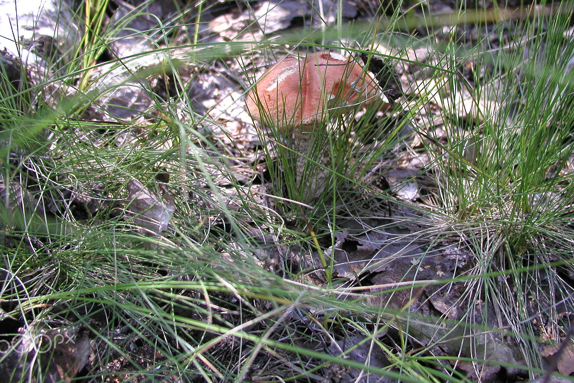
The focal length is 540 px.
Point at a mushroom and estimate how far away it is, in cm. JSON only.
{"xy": [311, 103], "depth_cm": 29.7}
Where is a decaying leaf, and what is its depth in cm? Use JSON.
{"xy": [564, 358], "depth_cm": 26.2}
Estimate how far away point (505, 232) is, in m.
0.292
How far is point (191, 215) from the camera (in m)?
0.299
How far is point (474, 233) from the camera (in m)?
0.302
